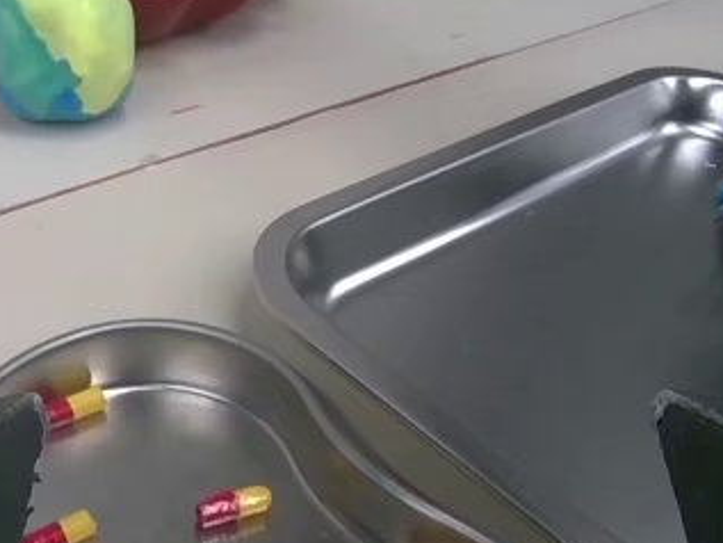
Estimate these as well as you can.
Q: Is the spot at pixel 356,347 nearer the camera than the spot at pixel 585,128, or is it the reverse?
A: spot at pixel 356,347
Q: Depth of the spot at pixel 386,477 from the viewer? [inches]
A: 8.8
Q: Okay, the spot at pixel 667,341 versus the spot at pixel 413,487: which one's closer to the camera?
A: spot at pixel 413,487
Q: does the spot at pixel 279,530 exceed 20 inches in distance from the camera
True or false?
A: false
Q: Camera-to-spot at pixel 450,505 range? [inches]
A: 9.4
